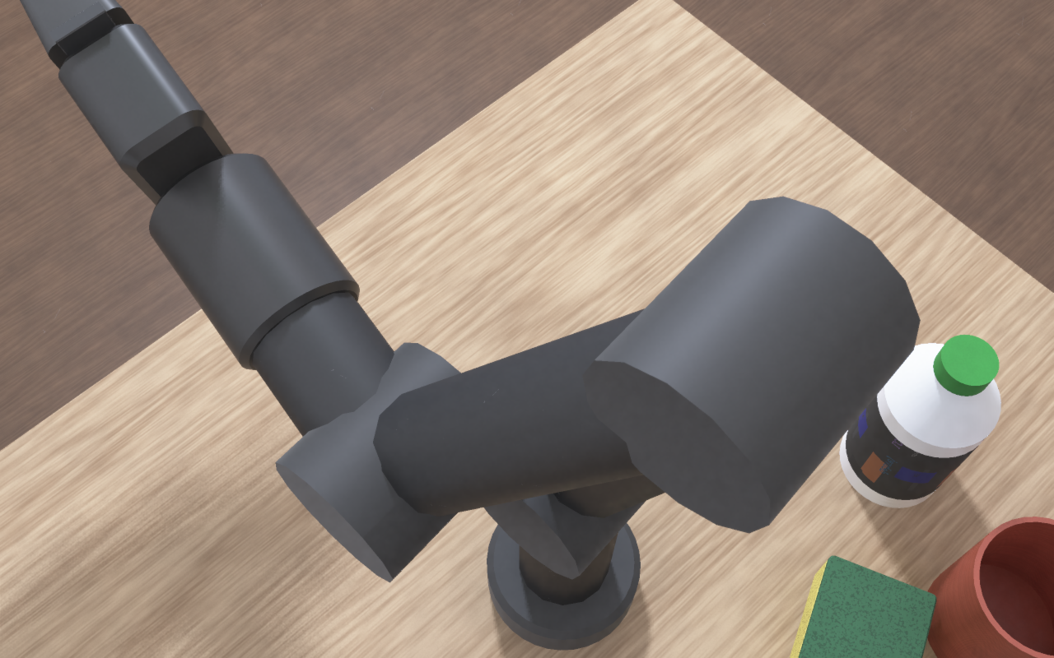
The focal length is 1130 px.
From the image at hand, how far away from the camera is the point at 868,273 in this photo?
313 mm

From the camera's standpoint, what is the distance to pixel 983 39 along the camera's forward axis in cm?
181.4

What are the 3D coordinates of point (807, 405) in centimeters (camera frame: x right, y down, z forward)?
(7.5, 2.1, 30.1)

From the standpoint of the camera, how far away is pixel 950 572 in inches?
25.11

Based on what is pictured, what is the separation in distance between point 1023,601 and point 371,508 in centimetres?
43.7

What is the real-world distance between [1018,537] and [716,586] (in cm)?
17.2

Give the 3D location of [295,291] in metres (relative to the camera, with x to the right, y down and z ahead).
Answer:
(-0.094, -0.015, 0.459)

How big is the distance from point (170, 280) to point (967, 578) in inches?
49.37

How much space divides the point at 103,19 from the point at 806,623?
1.564 feet

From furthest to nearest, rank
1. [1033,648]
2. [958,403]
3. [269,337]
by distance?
[1033,648] > [958,403] > [269,337]

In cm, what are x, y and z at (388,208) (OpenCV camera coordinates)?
(-9.9, -8.6, 80.1)

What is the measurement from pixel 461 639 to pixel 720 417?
41.1 cm

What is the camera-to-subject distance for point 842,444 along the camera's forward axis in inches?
27.98

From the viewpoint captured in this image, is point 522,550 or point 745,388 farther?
point 522,550

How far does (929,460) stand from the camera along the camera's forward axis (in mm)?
628

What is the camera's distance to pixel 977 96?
1.759 m

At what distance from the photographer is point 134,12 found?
6.000ft

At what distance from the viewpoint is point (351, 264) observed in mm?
779

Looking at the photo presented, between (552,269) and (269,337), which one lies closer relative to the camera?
(269,337)

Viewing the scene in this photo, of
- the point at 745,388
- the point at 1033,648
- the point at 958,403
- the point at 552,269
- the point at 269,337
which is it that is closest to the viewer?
the point at 745,388

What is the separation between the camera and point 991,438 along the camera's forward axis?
72.1cm

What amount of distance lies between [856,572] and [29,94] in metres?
1.550
